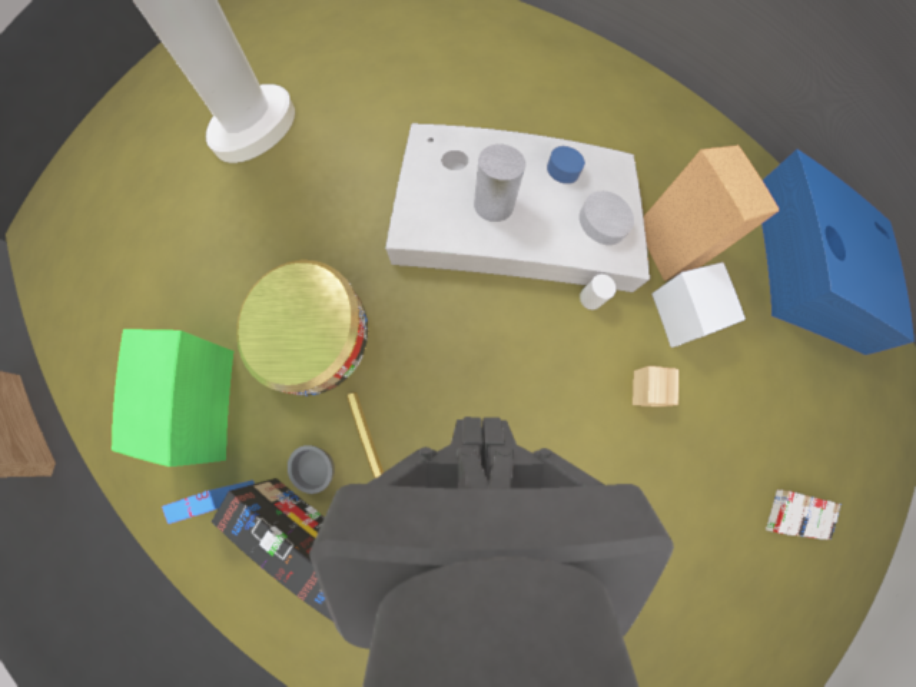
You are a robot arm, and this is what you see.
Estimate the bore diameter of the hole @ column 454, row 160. 0.020 m
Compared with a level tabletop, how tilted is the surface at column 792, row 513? 1 deg
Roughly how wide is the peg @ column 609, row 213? 0.037 m
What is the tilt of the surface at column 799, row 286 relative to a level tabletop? 90 deg
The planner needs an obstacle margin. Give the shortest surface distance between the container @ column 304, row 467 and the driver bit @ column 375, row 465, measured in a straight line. 0.022 m
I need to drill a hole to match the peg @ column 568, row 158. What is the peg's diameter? 0.025 m
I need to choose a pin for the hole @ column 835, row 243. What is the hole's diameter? 0.033 m
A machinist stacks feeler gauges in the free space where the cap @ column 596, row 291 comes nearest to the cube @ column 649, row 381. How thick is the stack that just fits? 0.052 m
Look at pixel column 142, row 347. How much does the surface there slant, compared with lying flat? 0 deg
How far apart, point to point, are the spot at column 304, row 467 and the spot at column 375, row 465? 0.050 m
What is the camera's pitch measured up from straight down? 12 deg
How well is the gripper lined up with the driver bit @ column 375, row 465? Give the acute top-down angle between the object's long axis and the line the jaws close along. 69 deg
